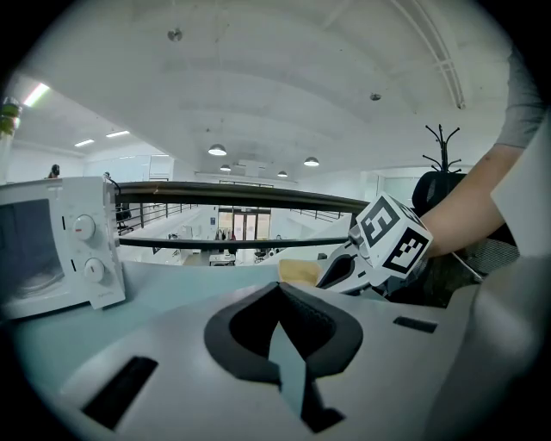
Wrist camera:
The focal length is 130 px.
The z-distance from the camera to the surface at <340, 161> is 4.54 metres.
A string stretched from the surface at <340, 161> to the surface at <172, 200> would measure 5.50 metres.
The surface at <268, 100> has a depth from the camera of 2.64 metres.
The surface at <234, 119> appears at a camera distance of 3.32 metres.
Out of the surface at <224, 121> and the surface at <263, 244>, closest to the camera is the surface at <263, 244>.
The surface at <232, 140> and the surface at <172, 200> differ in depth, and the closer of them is the surface at <172, 200>.
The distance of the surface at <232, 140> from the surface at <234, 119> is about 1.24 metres.
